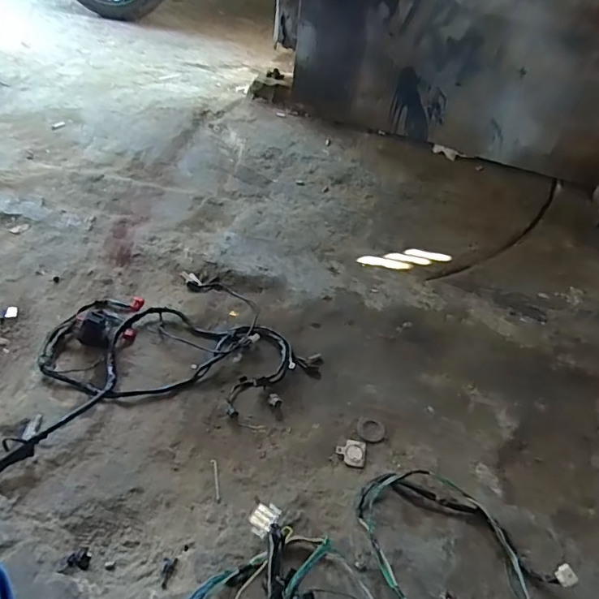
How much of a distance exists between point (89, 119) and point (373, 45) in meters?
1.025

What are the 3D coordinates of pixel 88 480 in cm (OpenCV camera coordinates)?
(-36.2, 31.1, 84.1)

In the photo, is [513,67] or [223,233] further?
[513,67]

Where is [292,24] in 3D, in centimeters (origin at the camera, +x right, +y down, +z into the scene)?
(-2.3, -92.1, 163.9)

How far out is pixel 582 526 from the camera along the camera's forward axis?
0.863 meters

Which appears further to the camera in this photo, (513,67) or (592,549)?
(513,67)

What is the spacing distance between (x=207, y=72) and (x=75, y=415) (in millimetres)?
1710

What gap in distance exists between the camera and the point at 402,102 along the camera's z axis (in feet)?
5.451

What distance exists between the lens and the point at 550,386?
1066 mm

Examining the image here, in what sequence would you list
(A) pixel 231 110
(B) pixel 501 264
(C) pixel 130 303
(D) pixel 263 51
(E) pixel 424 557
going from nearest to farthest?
(E) pixel 424 557
(C) pixel 130 303
(B) pixel 501 264
(A) pixel 231 110
(D) pixel 263 51

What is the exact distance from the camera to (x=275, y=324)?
112.9cm

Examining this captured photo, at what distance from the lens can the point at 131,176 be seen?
5.047 feet

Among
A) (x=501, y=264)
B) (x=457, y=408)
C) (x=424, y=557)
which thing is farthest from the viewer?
(x=501, y=264)

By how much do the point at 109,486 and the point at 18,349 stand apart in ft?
1.329

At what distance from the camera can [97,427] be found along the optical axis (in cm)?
91.1

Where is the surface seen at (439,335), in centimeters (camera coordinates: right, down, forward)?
(32.7, 8.4, 114.2)

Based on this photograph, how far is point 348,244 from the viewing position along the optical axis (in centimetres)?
133.9

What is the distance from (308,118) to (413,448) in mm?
1283

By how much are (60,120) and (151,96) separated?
356mm

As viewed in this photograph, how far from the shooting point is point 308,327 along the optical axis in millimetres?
1130

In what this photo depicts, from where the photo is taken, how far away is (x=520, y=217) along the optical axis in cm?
147.8

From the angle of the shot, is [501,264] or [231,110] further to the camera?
[231,110]

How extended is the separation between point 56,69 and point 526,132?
5.950 feet
